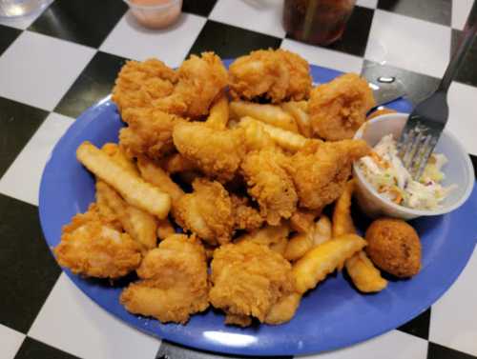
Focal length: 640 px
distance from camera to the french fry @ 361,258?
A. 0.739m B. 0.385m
B.
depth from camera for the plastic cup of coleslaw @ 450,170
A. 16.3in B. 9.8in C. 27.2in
A.
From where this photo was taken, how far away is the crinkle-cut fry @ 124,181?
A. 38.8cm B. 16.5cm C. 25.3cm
A.
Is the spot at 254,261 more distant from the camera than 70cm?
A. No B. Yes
A.
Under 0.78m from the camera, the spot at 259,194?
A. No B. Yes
B.
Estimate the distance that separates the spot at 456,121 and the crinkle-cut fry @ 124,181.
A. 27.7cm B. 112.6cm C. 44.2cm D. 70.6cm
A.
